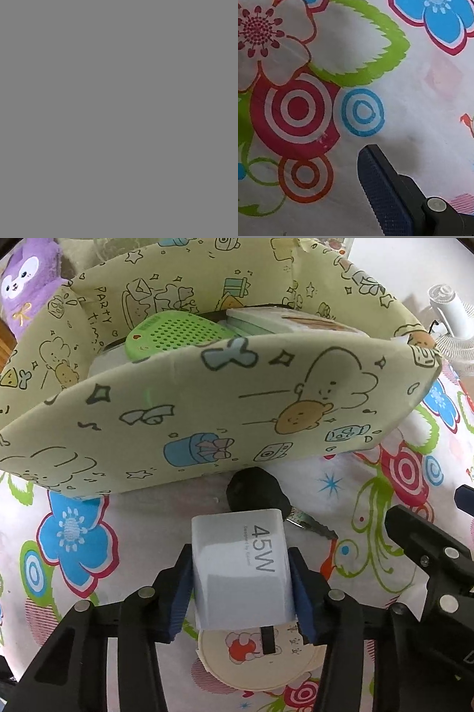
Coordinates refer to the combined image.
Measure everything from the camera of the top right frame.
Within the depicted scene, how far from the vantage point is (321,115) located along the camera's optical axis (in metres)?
0.154

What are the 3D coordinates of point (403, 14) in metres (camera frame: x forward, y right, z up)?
(0.177, 0.035, 0.068)

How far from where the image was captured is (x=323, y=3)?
16.5 centimetres

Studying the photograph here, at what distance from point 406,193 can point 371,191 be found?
0.91 inches

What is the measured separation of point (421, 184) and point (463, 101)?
0.199ft

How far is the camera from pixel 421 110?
168 millimetres

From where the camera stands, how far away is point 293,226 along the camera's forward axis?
142mm

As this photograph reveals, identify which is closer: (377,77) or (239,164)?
(239,164)

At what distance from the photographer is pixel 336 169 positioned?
151 millimetres

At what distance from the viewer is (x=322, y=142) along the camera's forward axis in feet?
0.497

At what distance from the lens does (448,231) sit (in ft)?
0.246

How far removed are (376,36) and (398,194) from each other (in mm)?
108

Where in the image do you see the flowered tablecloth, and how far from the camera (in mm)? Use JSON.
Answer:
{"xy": [426, 105], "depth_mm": 170}

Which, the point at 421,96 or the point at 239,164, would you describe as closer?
the point at 239,164

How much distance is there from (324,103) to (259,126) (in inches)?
1.54

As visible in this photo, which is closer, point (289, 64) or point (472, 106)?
point (289, 64)

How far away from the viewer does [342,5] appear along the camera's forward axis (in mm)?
167

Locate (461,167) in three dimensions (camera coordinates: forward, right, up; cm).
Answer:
(17.0, 7.1, -3.3)
